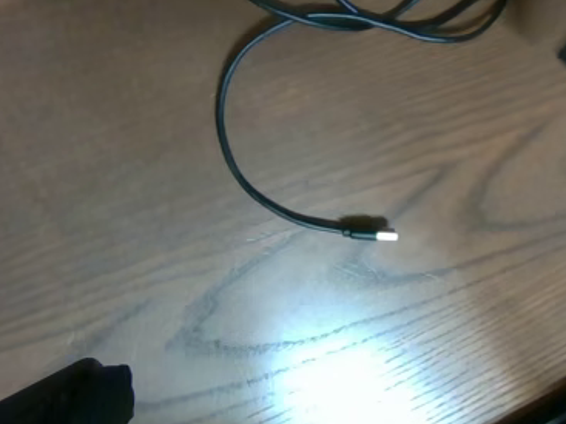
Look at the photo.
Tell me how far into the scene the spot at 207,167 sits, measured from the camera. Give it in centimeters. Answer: 31.6 cm
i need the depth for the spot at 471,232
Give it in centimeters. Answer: 34.4 cm
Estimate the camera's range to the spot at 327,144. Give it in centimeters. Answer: 32.4 cm
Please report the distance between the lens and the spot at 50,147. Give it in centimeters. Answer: 30.3 cm
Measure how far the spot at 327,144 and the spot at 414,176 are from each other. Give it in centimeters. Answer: 6.4 cm
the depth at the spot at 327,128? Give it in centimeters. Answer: 32.3 cm
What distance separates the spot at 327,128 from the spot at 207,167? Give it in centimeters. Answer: 7.9 cm
